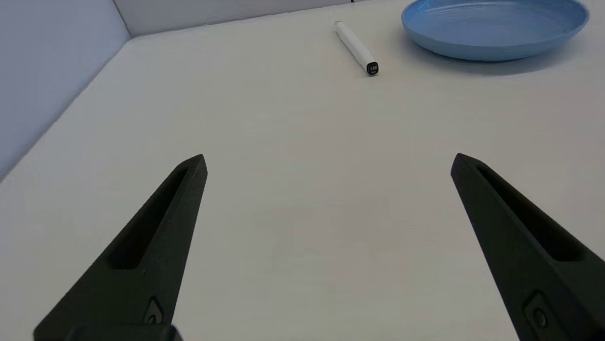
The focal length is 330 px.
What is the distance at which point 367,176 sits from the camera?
25.2 centimetres

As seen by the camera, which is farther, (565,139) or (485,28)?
(485,28)

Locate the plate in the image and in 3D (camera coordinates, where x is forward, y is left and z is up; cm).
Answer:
(486,47), at (32.8, -18.6, 12.4)

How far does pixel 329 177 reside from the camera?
257mm

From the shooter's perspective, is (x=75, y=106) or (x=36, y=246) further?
(x=75, y=106)

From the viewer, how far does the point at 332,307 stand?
179 millimetres

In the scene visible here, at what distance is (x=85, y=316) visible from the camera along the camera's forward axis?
2.44 inches

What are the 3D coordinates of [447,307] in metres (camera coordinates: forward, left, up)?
(0.169, -0.077, -0.073)

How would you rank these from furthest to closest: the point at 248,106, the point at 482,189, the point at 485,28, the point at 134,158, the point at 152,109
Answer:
the point at 485,28 > the point at 152,109 > the point at 248,106 > the point at 134,158 > the point at 482,189

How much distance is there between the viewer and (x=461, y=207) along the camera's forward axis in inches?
8.53

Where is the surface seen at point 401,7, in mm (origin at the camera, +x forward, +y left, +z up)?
(526, -158, 261)

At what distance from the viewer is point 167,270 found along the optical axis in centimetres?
8.2

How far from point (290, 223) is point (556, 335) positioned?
0.568 feet

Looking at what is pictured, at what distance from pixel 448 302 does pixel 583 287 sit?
0.119 meters

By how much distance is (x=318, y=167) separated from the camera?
26.8 cm

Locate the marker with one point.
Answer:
[355,44]

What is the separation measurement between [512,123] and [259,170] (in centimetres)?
21.8

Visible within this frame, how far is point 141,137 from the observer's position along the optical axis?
1.122ft

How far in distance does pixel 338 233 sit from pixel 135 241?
0.152 m
